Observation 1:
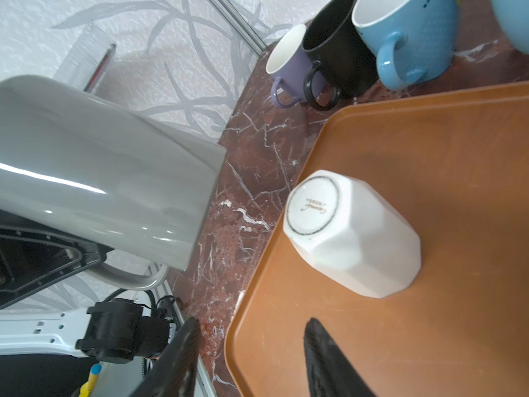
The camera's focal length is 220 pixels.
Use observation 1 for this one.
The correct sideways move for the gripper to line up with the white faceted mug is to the right.
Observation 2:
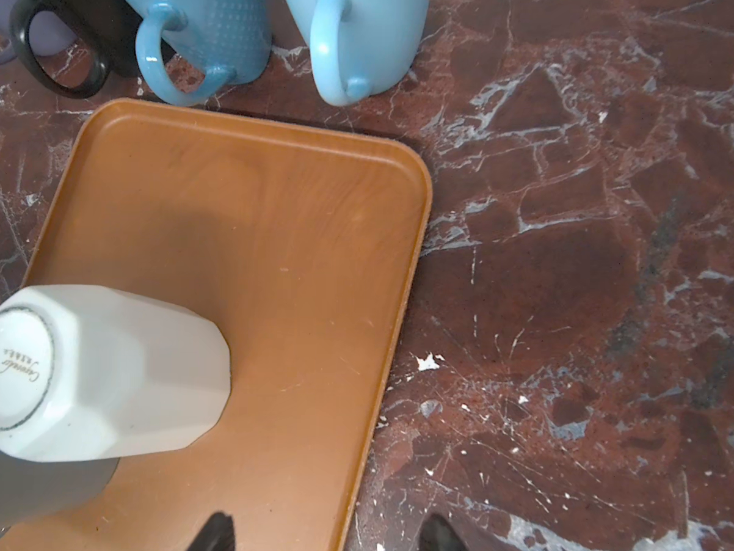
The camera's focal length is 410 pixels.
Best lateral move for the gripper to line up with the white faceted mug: left.
